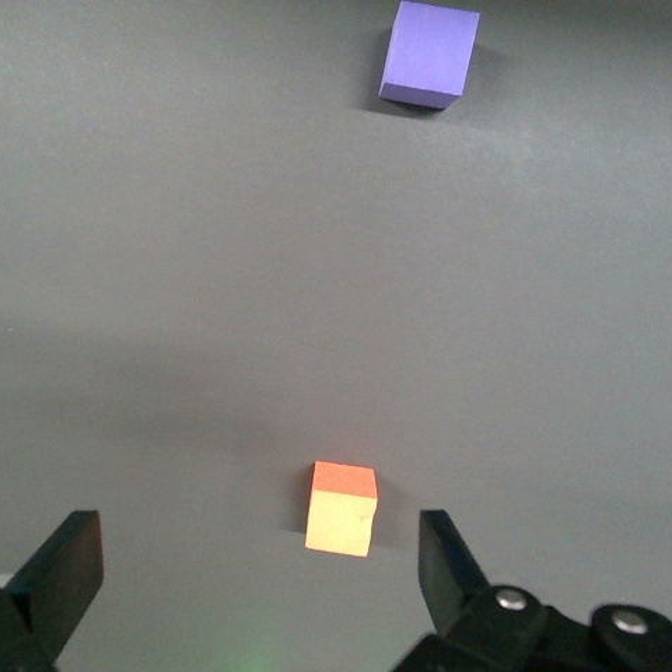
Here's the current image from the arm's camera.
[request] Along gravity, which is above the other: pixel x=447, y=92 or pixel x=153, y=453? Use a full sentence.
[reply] The one that's higher is pixel x=447, y=92.
